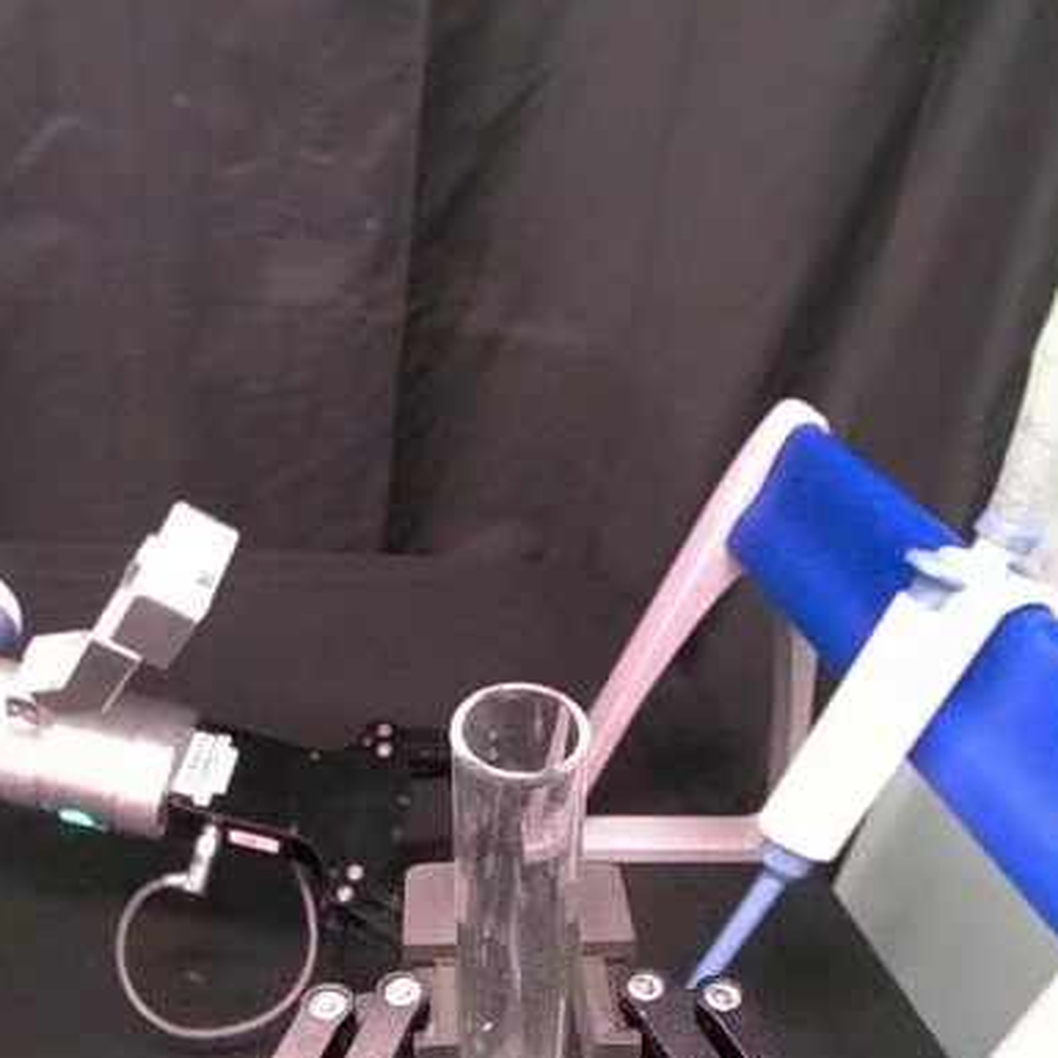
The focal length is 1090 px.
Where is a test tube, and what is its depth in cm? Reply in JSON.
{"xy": [522, 739], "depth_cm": 15.7}
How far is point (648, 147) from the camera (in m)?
0.773
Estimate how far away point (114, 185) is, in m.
0.731
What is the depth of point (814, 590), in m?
0.456
